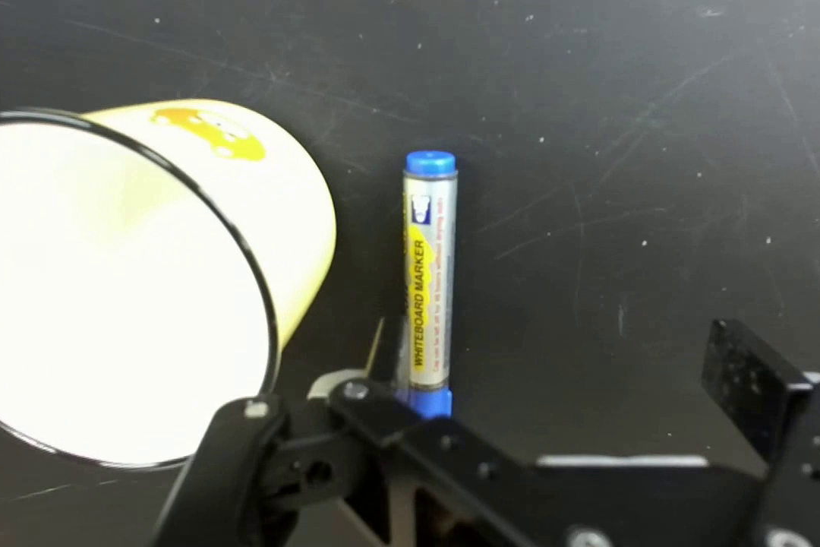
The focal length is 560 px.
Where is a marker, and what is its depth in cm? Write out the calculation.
Position in the image: (431, 165)
Endpoints: (407, 284), (452, 284)
Size in pixels = 452 − 407 = 45 px
True size ≈ 1.6 cm
Distance from the camera = focal length × true size ÷ size in pixels = 560 × 1.6 ÷ 45 = 19.9 cm
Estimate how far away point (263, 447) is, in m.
0.10
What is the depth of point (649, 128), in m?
0.20
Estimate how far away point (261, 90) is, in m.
0.20
